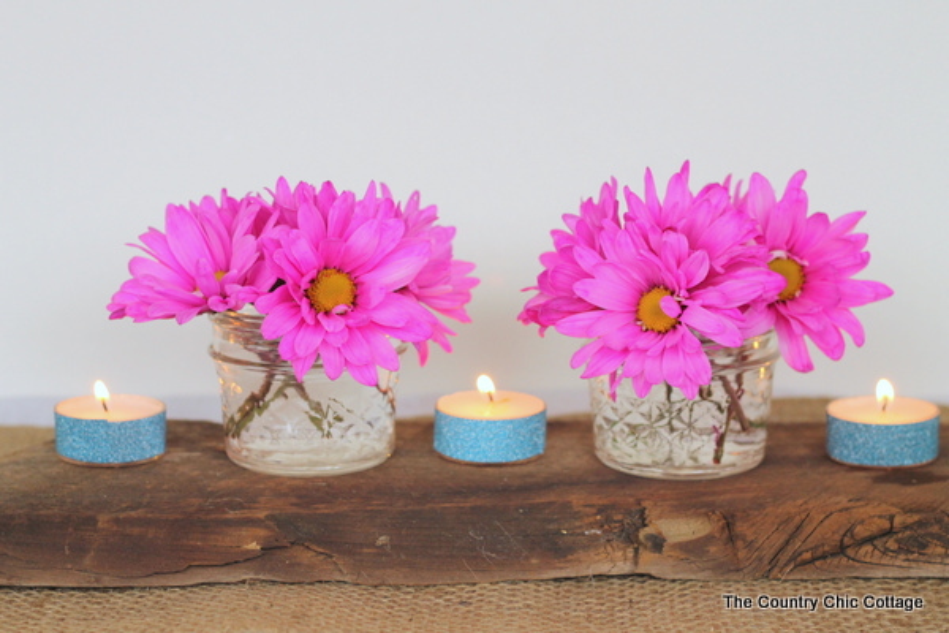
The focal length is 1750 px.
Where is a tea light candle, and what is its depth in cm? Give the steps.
Position in the image: (109, 429)
Endpoints: (56, 429), (163, 428)
Size in pixels = √((163 - 56)² + (429 - 428)²) = 107 px
Real size ≈ 3.8 cm
Distance from the camera = focal length × real size / size in pixels = 1750 × 3.8 / 107 = 62.1 cm
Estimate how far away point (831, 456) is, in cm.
62.6
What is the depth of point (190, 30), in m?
0.76
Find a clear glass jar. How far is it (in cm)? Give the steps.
Position in the image: (296, 409)
Endpoints: (209, 350), (388, 456)
Size in pixels = √((388 - 209)² + (456 - 350)²) = 208 px
Real size ≈ 7.2 cm
Distance from the camera = focal length × real size / size in pixels = 1750 × 7.2 / 208 = 60.6 cm
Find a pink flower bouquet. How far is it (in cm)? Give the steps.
Position in the image: (696, 315)
Endpoints: (592, 382), (861, 214)
Size in pixels = √((861 - 592)² + (382 - 214)²) = 317 px
Real size ≈ 10.5 cm
Distance from the camera = focal length × real size / size in pixels = 1750 × 10.5 / 317 = 58.0 cm
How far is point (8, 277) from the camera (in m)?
0.79
